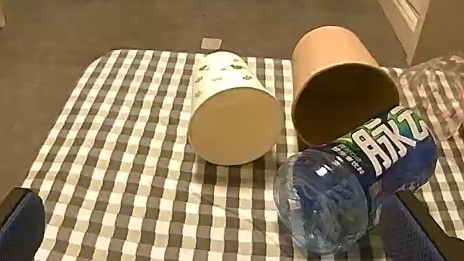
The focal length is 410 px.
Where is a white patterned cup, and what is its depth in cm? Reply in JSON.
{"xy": [233, 110], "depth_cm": 29.6}
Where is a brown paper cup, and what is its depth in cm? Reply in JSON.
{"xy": [340, 84], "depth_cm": 33.9}
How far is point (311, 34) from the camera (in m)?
0.37
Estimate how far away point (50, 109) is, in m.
1.17
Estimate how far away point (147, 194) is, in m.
0.29
